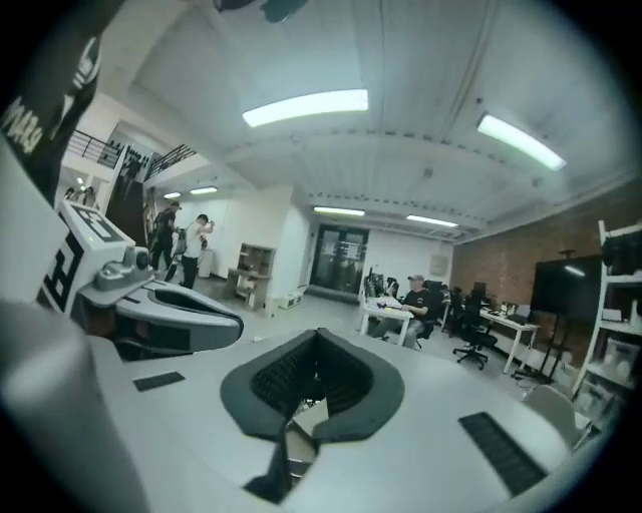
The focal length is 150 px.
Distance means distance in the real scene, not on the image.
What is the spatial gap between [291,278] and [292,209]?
5.568 feet

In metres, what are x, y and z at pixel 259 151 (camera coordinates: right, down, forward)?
(-0.933, -1.576, 2.010)

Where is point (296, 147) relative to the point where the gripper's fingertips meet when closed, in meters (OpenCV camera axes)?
(-0.312, -1.527, 1.752)

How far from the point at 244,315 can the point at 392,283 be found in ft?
11.637

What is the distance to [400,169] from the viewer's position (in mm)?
2106

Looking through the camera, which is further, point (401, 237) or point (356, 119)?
point (401, 237)

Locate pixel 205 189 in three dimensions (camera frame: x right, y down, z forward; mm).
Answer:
(-2913, -1609, 3160)

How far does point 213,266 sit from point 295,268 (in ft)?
7.258

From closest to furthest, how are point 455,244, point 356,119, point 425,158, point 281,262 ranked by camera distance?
point 356,119
point 425,158
point 281,262
point 455,244

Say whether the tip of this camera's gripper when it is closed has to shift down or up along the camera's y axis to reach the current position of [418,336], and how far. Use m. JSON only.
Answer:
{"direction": "down", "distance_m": 1.035}

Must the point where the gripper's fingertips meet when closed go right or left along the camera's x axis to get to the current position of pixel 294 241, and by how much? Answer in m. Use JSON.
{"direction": "left", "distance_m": 0.607}

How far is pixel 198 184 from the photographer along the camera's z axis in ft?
11.913

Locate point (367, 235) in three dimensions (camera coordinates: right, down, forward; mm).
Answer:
(1619, -562, 4898)

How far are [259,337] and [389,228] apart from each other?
4392 millimetres

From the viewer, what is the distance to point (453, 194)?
7.307 feet

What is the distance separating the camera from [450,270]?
388.2 centimetres

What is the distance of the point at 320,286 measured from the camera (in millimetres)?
5215

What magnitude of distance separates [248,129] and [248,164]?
995 mm

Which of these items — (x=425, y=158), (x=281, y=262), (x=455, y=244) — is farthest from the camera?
(x=455, y=244)

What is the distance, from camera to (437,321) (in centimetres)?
329.6

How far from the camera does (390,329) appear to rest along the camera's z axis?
5.899 ft

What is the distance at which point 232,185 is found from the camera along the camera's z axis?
3.650m

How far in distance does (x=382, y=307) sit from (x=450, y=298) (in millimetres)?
2647

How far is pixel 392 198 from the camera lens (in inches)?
122.32

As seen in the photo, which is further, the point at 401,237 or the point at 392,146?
the point at 401,237

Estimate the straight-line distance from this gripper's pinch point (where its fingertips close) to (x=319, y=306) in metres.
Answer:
4.099

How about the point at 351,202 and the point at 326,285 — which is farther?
the point at 326,285
